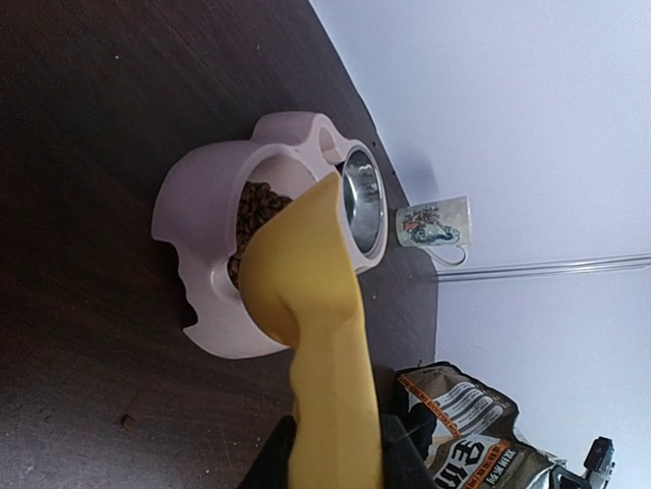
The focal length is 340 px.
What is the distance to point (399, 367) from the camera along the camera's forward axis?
597mm

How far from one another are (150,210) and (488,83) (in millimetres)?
548

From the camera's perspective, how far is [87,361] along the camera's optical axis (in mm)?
137

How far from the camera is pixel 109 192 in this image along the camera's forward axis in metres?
0.157

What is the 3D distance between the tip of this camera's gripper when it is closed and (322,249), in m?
0.060

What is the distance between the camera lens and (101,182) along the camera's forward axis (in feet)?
0.500

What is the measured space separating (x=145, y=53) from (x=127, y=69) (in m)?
0.022

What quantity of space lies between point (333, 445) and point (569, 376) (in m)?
0.994

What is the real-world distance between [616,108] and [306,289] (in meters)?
0.695

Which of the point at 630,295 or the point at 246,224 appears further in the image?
the point at 630,295

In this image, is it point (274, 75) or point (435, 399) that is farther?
point (435, 399)

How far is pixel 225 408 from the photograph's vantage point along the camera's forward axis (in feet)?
0.722

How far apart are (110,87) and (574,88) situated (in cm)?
65.2

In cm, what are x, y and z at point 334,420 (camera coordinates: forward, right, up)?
(7.5, 0.0, -3.9)

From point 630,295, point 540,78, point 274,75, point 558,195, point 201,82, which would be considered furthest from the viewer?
point 630,295

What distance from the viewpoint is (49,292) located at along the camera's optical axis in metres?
0.123

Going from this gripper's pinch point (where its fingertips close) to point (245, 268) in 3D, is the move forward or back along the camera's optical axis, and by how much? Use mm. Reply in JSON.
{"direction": "forward", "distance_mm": 34}

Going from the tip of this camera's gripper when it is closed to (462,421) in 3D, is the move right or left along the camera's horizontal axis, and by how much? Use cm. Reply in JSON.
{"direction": "right", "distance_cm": 18.6}

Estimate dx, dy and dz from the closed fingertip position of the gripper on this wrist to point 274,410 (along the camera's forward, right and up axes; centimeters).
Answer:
(17.6, -5.3, -7.9)

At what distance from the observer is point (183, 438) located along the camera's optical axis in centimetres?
18.3

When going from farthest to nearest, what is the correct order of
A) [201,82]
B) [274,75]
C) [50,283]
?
[274,75], [201,82], [50,283]

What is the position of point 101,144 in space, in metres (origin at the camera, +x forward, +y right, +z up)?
(0.151, -0.128, 0.061)

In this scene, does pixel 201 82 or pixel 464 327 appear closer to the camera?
pixel 201 82

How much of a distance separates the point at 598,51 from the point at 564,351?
77.3 centimetres

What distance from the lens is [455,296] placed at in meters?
1.035

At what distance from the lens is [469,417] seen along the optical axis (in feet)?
1.445

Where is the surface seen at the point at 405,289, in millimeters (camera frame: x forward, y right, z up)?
(667, 140, -69)
